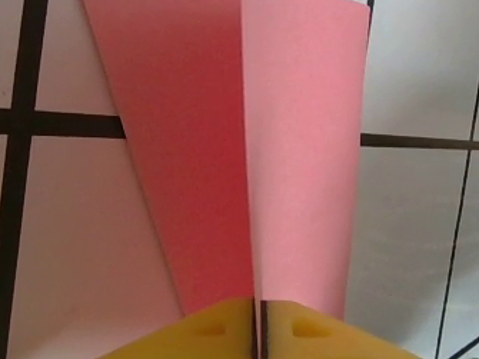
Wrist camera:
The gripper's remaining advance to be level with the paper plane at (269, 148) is 0.05m.
